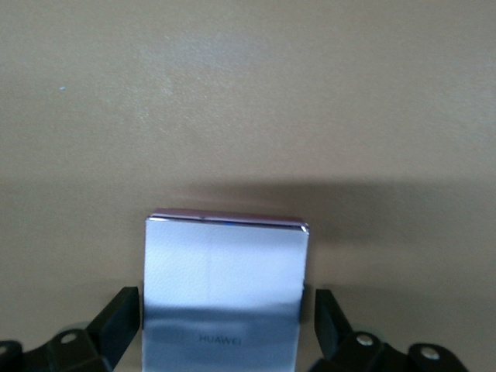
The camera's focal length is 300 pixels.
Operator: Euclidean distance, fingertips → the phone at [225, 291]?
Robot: 2.8cm
